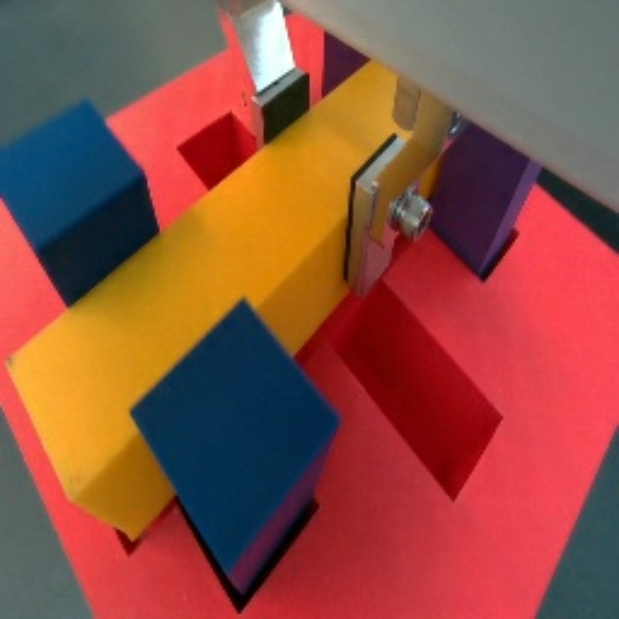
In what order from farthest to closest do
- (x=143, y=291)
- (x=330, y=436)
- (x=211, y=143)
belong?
(x=211, y=143)
(x=143, y=291)
(x=330, y=436)

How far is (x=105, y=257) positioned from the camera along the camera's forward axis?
10.1 cm

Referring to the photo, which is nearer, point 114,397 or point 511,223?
point 114,397

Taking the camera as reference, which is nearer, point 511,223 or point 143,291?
point 143,291

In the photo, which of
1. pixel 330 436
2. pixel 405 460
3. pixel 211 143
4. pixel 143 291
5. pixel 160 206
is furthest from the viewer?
pixel 211 143

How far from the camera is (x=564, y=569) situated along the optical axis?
17.5 centimetres

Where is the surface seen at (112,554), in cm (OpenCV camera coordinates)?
(-5.7, 5.5, 11.2)

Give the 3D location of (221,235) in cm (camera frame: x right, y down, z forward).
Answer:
(-2.4, -1.6, 11.1)

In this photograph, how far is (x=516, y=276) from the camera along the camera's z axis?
0.553 feet

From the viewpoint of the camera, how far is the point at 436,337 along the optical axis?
0.152 metres

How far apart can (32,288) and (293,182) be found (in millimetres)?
106

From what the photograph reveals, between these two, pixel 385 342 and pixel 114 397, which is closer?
pixel 114 397

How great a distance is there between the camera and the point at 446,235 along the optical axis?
6.74 inches

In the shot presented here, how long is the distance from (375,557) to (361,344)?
0.287 ft

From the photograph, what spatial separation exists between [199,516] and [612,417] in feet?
0.519

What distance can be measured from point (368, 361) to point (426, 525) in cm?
7.8

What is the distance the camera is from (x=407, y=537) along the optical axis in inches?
4.76

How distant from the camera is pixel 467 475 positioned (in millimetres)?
134

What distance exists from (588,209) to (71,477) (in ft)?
0.962

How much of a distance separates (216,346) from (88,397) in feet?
0.109

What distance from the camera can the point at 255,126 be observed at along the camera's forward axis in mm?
134

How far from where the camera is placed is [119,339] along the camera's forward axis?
0.095 meters

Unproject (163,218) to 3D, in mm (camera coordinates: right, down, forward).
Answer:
(-60, -29, 163)
